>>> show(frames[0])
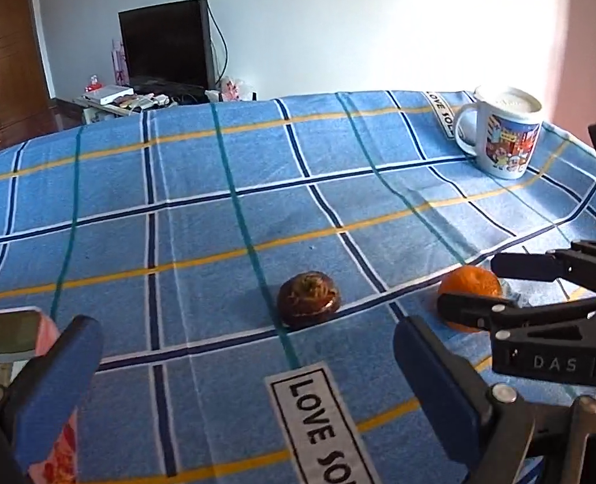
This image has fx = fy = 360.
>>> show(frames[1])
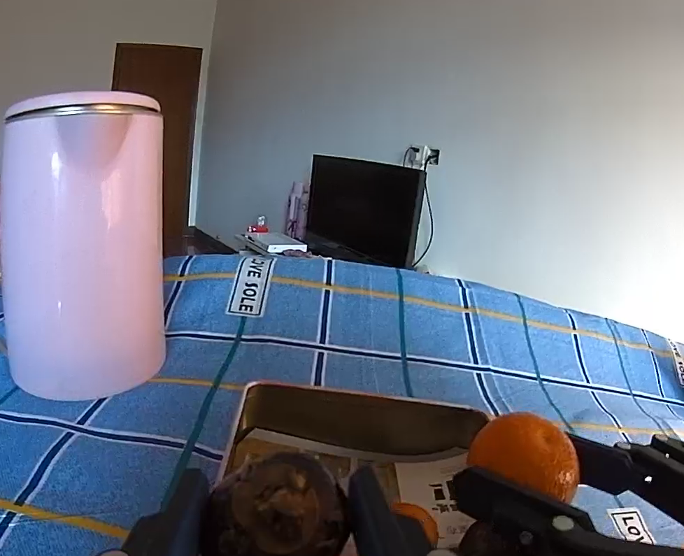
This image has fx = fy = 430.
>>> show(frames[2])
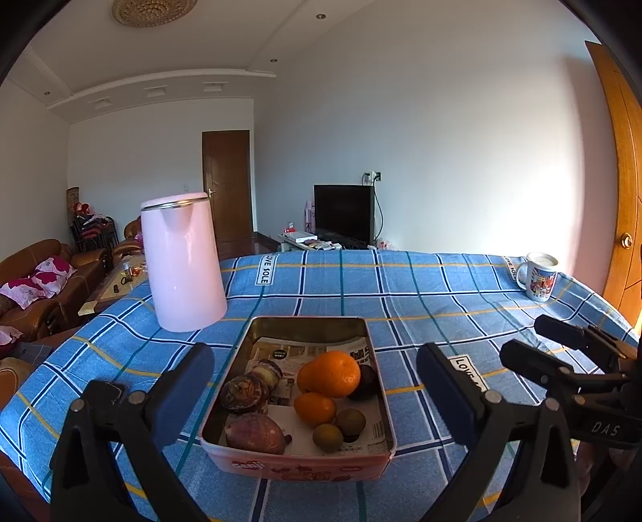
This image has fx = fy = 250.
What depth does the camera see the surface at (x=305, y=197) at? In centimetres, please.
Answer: around 275.0 centimetres
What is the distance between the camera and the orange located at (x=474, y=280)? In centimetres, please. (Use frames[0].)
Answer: around 20.6 centimetres
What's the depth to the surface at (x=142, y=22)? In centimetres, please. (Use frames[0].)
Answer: around 145.2 centimetres
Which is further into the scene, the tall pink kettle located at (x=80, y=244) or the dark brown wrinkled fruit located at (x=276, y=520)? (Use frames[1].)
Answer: the tall pink kettle
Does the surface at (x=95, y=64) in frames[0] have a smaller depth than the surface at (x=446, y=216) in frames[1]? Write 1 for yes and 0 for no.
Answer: 0
